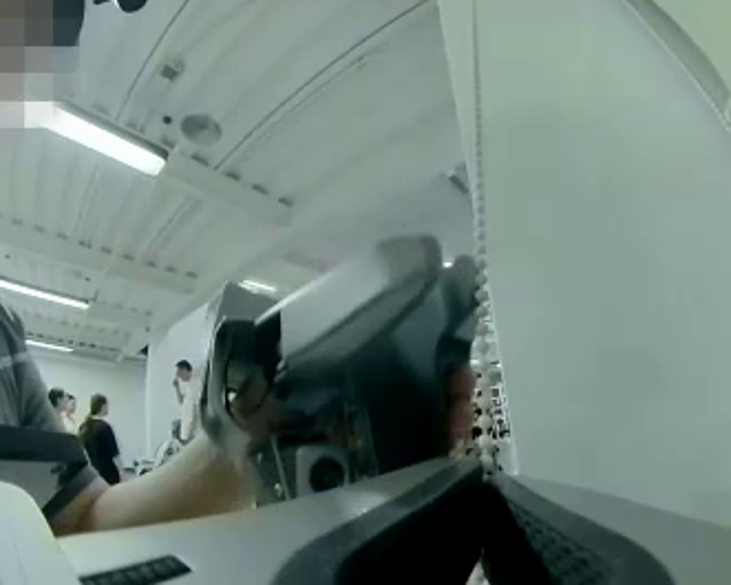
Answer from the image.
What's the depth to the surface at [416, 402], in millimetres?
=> I'd estimate 160mm.
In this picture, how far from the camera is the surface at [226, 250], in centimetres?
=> Somewhere near 315.5cm.
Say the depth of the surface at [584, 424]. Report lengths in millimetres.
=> I'd say 169mm.
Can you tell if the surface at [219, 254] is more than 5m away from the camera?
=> nope
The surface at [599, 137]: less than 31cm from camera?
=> yep
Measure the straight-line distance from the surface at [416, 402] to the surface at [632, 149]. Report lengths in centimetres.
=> Around 23.5cm, point to point.
